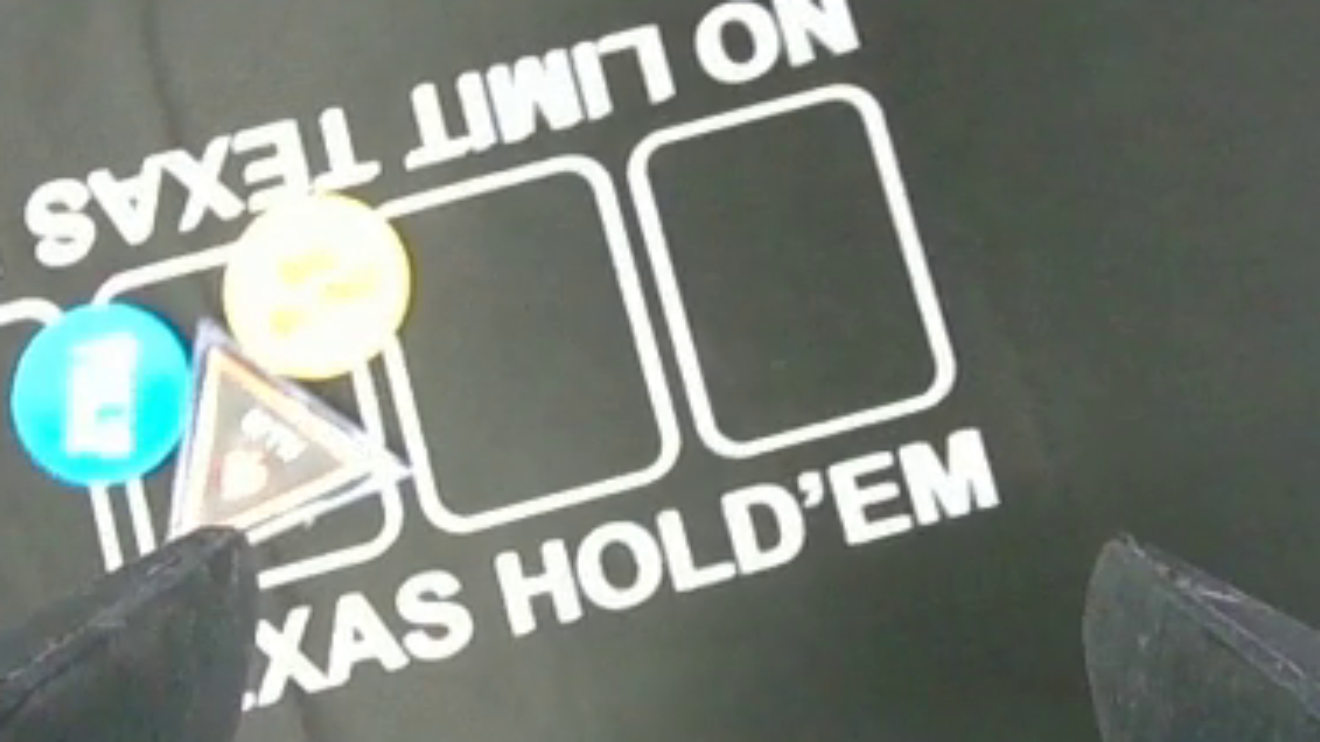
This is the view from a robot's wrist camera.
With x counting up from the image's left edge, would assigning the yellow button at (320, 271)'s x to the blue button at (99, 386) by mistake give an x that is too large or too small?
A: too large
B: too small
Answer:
A: too large
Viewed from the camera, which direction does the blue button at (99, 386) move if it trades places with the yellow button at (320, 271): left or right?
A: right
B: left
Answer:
A: right
